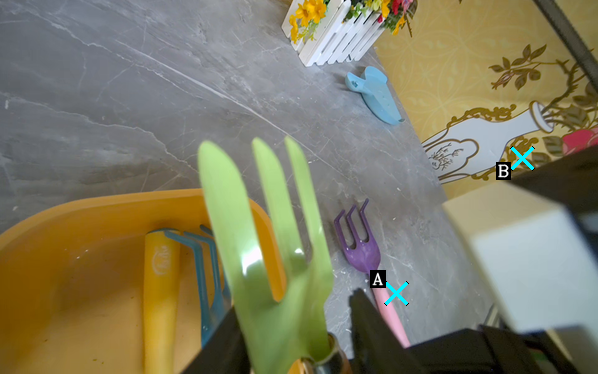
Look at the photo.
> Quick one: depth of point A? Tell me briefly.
In camera coordinates, point A has a depth of 0.318 m.
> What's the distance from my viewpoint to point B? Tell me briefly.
The camera is separated from point B by 0.457 m.
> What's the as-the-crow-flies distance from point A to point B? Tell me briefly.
The direct distance between point A and point B works out to 0.423 m.
